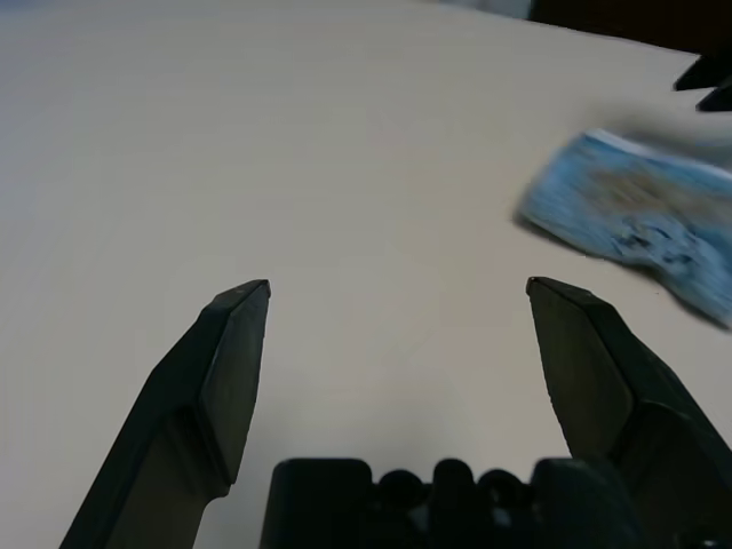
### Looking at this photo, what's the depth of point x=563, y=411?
approximately 10.4 cm

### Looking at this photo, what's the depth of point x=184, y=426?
approximately 7.9 cm

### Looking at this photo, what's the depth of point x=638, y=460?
approximately 8.0 cm

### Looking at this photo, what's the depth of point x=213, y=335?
approximately 9.3 cm

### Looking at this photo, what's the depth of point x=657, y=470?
approximately 7.7 cm

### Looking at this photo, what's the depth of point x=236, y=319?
approximately 10.1 cm

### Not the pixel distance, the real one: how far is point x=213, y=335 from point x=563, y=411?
approximately 8.0 cm

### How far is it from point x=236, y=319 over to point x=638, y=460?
approximately 8.4 cm

